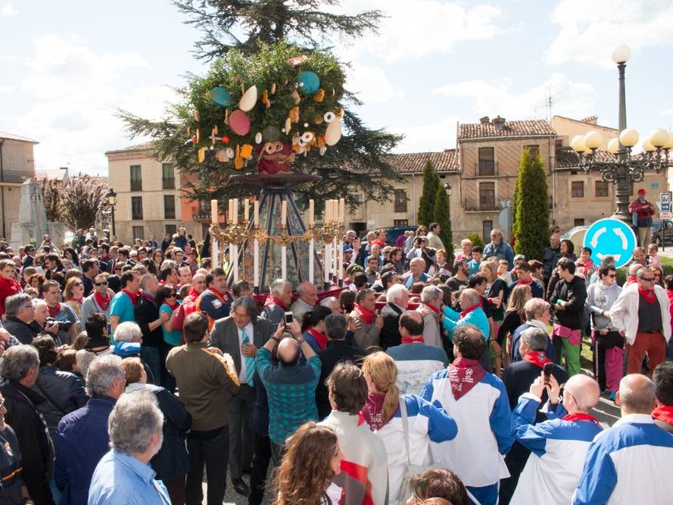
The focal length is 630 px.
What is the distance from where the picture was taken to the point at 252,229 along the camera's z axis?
8.74 m

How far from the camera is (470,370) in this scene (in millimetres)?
4297

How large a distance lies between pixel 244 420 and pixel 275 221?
3.30 metres

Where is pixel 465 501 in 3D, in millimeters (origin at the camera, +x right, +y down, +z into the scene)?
(498, 965, 2456)

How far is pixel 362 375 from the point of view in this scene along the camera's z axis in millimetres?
3623

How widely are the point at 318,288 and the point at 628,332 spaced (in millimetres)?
4096

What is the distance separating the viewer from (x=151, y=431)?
303 centimetres

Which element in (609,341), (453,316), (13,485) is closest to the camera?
(13,485)

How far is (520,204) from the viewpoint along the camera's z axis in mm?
15748

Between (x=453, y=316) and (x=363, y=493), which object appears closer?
(x=363, y=493)

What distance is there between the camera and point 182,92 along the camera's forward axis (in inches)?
686

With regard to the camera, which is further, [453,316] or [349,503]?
[453,316]

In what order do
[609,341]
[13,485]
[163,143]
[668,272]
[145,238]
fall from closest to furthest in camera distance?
[13,485], [609,341], [668,272], [163,143], [145,238]

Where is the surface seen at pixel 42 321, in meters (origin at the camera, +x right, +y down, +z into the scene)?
(-3.05, 0.71, 6.47)

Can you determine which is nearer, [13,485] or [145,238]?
[13,485]

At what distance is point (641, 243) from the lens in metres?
13.7

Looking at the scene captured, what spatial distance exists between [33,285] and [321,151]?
447 centimetres

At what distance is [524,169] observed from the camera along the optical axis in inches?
647

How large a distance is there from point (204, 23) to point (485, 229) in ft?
95.7

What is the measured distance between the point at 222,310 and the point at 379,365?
3834 mm

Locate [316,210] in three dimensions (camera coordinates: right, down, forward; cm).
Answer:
(-64, -136, 2030)

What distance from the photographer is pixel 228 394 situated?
16.7ft

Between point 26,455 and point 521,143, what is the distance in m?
42.0
